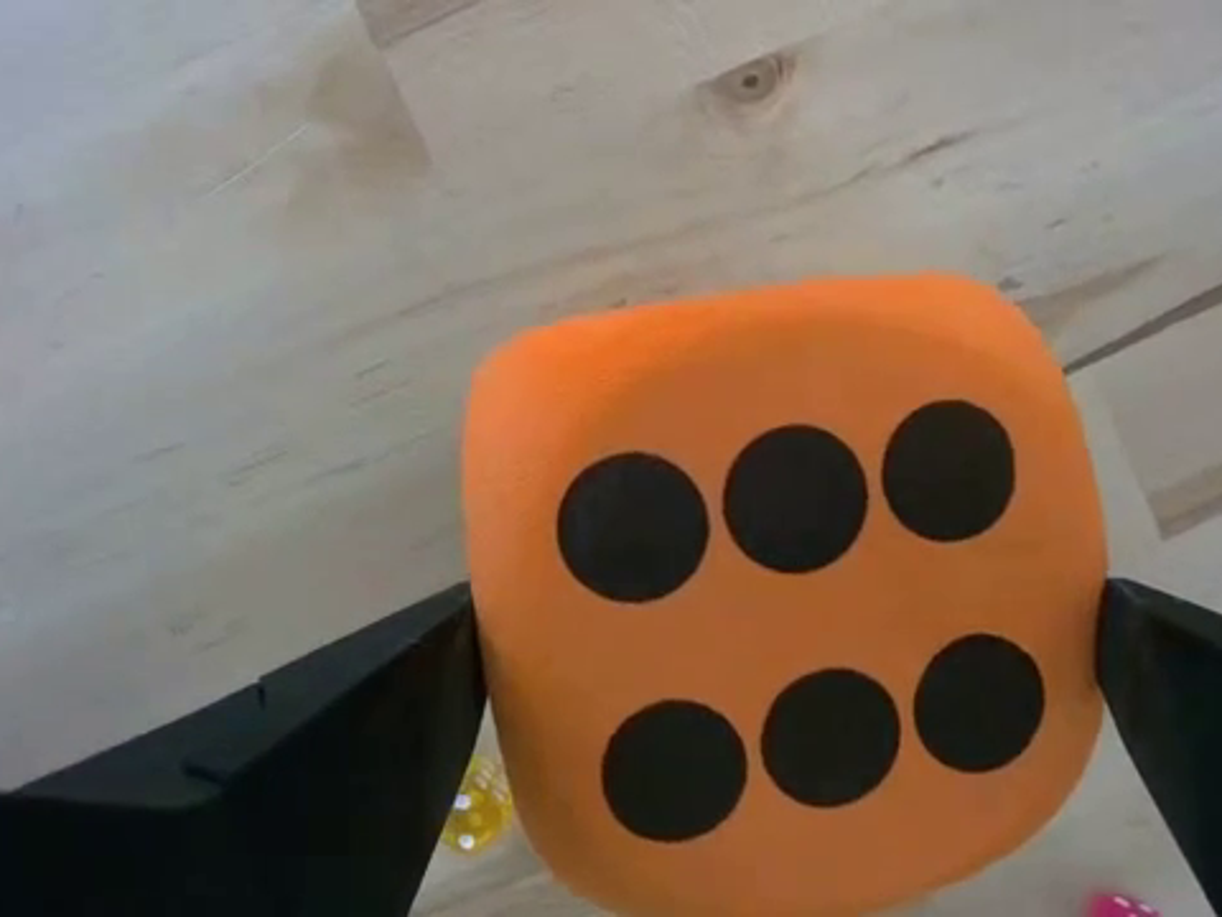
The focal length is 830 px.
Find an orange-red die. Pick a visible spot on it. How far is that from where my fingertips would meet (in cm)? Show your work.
Where the fingertips would meet: pixel (799, 610), depth ≈ 11.0 cm
Orange-red die: pixel (785, 543), depth ≈ 9.7 cm
Ahead = object depth − fingertip depth = 9.7 − 11.0 = -1.3 cm
Right of the fingertips ≈ -0.3 cm
Down from the fingertips ≈ -1.0 cm
Total distance = √(ahead² + right² + down²) = √((-1.3)² + (-0.3)² + (-1.0)²) = 1.7 cm
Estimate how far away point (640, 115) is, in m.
0.169
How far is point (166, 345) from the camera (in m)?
0.168
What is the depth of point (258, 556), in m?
0.173
